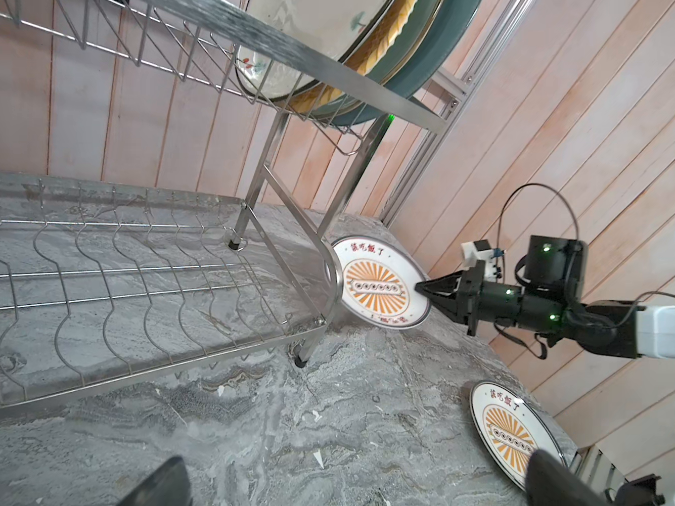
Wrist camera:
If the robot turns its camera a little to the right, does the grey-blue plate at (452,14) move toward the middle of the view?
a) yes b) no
a
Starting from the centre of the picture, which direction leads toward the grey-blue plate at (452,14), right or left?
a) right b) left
a
